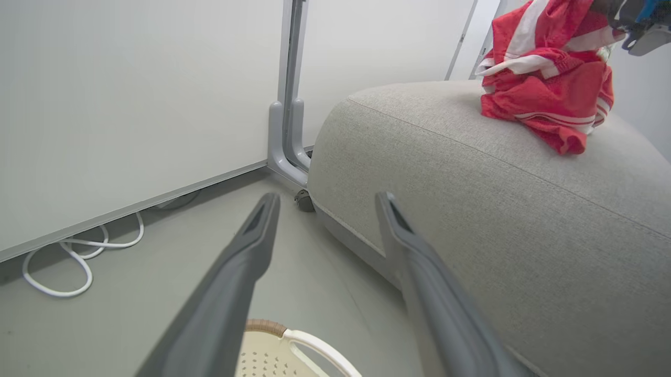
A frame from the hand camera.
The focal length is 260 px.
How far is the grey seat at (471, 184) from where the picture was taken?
In camera coordinates, the grey seat at (471, 184) has a depth of 313 millimeters.

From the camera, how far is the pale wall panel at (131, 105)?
The camera is separated from the pale wall panel at (131, 105) by 412 millimeters.

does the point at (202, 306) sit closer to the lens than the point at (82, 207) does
yes

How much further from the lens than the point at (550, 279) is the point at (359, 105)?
Measured from the camera, the point at (359, 105) sits behind the point at (550, 279) by 162 millimeters.

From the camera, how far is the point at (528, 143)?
The estimated depth of the point at (528, 143) from the camera is 316 millimeters.

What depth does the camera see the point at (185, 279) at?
The z-distance from the camera to the point at (185, 279) is 464 millimeters.

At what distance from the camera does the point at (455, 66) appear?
The distance from the camera to the point at (455, 66) is 1354 millimeters.

